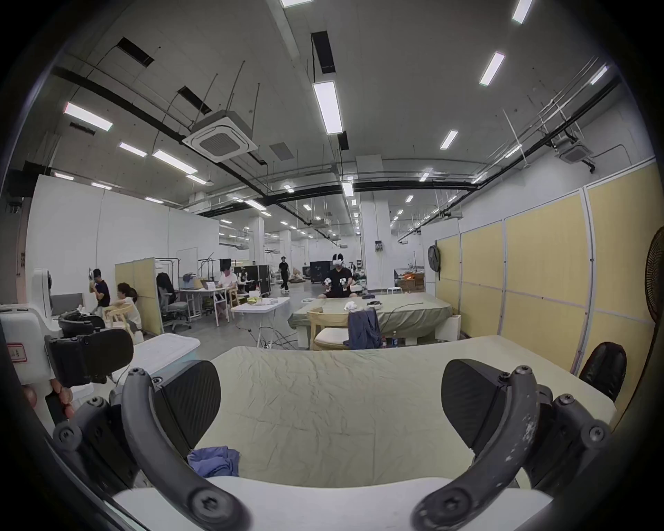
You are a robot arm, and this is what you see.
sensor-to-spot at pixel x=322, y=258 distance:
9.22 meters.
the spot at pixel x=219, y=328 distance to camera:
3.28 meters.
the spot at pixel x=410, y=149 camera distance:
6.25 meters.
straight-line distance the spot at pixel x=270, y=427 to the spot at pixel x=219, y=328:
3.42 meters.
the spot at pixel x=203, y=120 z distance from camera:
2.23 meters.
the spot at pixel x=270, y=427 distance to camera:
0.55 meters.
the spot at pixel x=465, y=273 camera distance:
2.21 meters.
